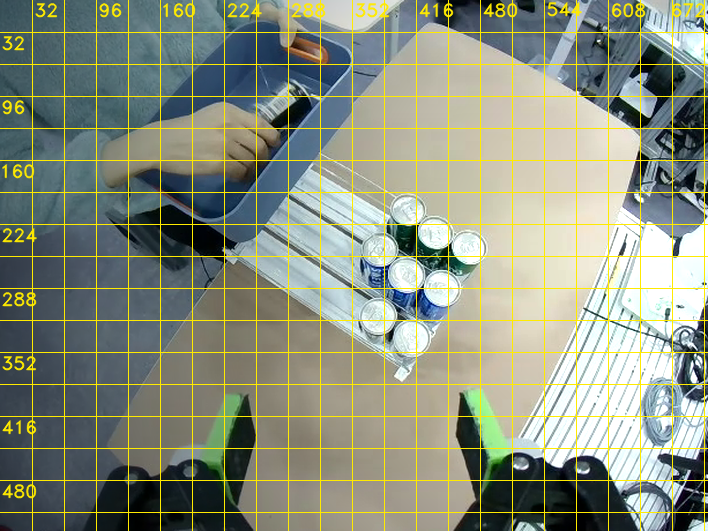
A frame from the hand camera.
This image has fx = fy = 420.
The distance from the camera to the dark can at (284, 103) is 48.0 cm.
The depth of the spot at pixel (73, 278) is 167.6 cm.
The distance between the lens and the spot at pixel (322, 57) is 52.8 cm.
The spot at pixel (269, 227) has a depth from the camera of 74.6 cm.
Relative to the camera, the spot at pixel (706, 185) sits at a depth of 164.7 cm.
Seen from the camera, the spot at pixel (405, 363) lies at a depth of 64.9 cm.
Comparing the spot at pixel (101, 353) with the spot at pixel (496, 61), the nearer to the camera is the spot at pixel (496, 61).
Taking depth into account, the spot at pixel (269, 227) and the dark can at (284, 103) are 30.4 cm apart.
